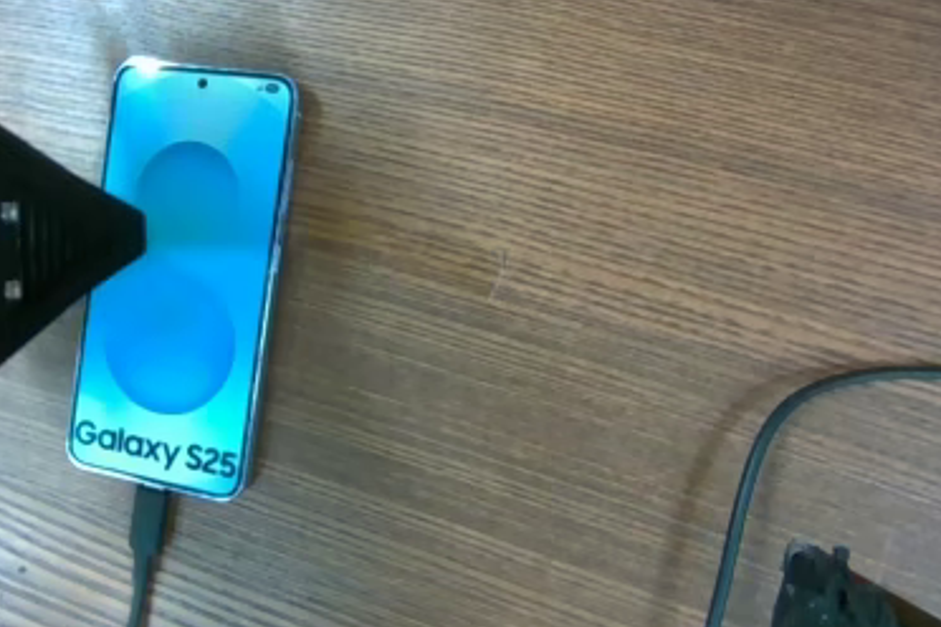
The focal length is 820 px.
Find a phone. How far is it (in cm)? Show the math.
Pixel: (201, 122)
Edge pixels: (156, 483), (211, 69)
Size in the image = √((211 − 156)² + (483 − 69)²) = 418 px
Actual size ≈ 14.4 cm
Distance = focal length × actual size / size in the image = 820 × 14.4 / 418 = 28.2 cm
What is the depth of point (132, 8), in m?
0.294
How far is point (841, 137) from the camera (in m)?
0.245
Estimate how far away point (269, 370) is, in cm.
28.4
